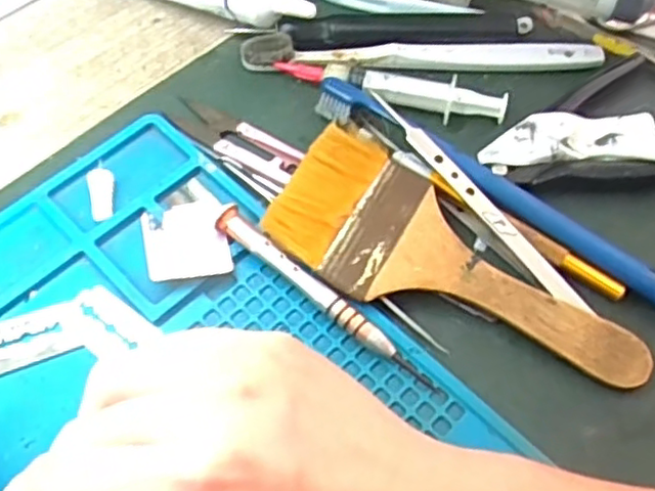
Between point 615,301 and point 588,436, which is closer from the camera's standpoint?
point 588,436

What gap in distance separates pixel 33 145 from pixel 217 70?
97 millimetres

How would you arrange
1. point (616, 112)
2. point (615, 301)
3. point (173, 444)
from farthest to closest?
point (616, 112) > point (615, 301) > point (173, 444)

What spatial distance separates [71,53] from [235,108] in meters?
0.097

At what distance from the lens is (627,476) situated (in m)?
0.257

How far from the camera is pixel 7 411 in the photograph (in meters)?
0.260

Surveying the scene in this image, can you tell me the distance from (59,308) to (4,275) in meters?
0.028

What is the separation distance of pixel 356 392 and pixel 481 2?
0.261m

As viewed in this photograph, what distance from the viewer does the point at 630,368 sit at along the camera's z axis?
274 mm

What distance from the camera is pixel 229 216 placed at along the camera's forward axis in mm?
293

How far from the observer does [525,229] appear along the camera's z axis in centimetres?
30.2

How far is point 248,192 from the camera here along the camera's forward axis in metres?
0.313

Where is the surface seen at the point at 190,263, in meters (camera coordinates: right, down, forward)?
(-0.057, 0.007, 0.289)

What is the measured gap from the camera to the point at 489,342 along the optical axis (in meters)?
0.283

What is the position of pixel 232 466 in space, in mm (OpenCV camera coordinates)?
(-23, 53, 165)

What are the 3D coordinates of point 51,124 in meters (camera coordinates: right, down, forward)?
(-0.134, -0.059, 0.338)

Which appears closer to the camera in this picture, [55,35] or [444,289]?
[444,289]

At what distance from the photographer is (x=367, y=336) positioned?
10.79 inches

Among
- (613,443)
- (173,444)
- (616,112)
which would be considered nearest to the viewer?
(173,444)

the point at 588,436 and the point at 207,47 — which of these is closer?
the point at 588,436

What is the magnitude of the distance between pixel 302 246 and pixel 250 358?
0.097 m

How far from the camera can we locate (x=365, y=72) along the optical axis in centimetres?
34.3

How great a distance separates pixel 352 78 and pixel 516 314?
141mm
